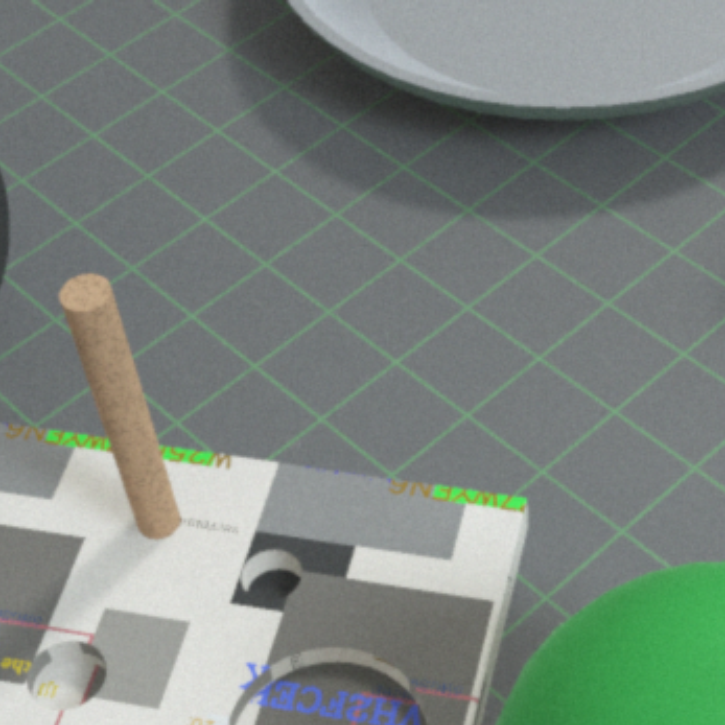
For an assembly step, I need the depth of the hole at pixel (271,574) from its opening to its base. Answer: 0.006 m
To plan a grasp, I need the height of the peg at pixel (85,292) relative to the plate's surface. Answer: 0.058 m
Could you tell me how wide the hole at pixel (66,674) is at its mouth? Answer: 0.013 m
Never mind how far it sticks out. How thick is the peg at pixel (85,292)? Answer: 0.008 m
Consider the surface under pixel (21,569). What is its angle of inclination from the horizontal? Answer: 0°
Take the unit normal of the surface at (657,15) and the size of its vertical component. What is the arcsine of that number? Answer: 90°
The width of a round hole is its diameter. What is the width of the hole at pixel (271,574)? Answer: 0.010 m
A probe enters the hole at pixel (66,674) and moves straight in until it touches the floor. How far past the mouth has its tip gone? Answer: 0.007 m
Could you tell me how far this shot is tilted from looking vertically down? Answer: 42°
